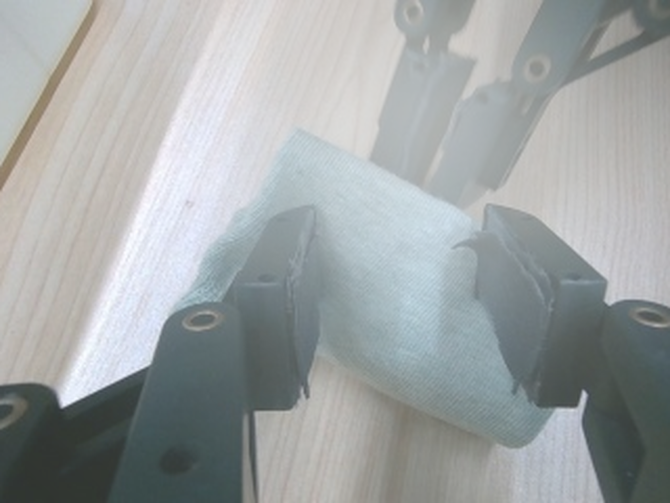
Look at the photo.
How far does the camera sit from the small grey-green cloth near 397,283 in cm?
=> About 10.2 cm
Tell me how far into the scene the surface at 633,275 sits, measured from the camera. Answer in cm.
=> About 12.3 cm
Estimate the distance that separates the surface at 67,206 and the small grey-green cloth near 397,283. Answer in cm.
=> About 10.5 cm
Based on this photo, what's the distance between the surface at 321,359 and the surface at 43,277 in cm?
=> About 8.4 cm
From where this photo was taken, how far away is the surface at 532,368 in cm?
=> About 7.4 cm
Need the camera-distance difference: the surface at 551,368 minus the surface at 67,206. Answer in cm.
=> About -7.1 cm
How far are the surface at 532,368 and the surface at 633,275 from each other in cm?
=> About 7.2 cm
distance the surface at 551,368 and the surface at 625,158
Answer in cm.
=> About 9.7 cm
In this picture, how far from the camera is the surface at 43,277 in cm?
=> About 13.5 cm
